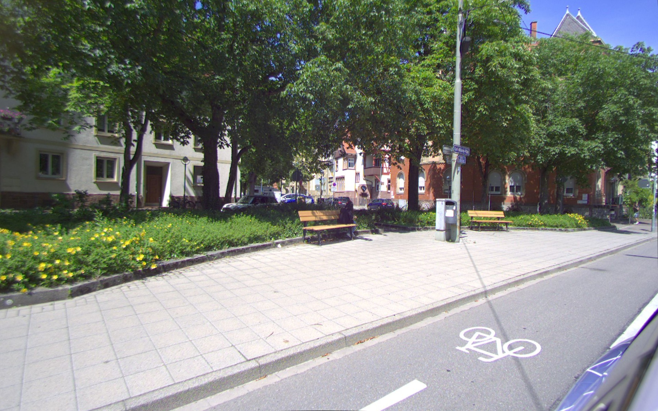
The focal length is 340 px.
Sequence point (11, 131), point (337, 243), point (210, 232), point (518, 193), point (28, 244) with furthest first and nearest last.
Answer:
point (518, 193), point (11, 131), point (337, 243), point (210, 232), point (28, 244)

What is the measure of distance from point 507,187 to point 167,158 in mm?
32487

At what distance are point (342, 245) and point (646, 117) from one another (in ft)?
62.5

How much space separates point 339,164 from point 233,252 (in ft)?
190

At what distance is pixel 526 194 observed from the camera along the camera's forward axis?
115 feet

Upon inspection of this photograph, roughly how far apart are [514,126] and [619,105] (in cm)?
603

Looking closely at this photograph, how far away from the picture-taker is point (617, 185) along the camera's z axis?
39.9 metres

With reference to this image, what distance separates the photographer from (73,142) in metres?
21.7

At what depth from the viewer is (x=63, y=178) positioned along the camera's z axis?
21266 millimetres

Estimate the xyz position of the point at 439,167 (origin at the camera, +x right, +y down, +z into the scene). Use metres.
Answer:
(12.10, -3.42, 35.89)

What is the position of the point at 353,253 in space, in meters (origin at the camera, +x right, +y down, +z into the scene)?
(0.67, 1.14, 7.73)

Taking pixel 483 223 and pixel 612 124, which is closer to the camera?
pixel 483 223

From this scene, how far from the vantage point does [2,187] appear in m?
18.9

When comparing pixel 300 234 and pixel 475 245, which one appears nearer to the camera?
pixel 300 234

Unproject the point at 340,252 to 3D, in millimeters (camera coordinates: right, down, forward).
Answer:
(349, 1110, 7734)

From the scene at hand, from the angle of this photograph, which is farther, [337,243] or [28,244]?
[337,243]

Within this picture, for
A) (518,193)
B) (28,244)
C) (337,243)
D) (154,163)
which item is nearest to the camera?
(28,244)

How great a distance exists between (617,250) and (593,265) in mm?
4350

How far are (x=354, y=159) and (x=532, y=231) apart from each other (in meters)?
47.1

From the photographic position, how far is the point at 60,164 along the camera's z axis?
21.3 meters

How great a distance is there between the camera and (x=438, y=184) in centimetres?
3587

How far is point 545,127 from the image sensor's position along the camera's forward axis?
18.7 m

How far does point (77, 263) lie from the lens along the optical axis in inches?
181
